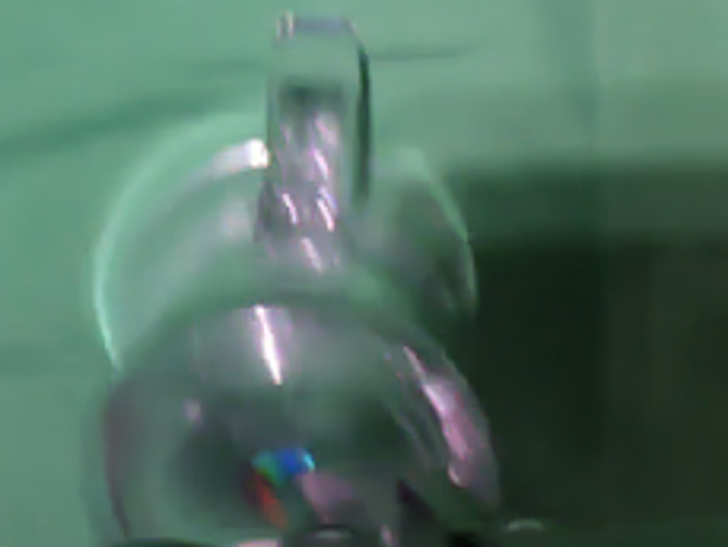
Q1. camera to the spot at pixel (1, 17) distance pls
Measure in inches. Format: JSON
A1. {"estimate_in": 13.9}

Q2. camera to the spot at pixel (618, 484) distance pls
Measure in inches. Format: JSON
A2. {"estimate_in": 15.4}

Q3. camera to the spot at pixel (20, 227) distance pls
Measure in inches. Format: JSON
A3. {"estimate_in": 14.4}

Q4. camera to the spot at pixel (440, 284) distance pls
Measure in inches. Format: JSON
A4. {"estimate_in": 14.6}

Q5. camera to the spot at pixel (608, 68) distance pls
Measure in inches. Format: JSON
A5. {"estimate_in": 14.3}

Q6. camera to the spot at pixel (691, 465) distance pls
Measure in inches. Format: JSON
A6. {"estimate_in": 15.4}

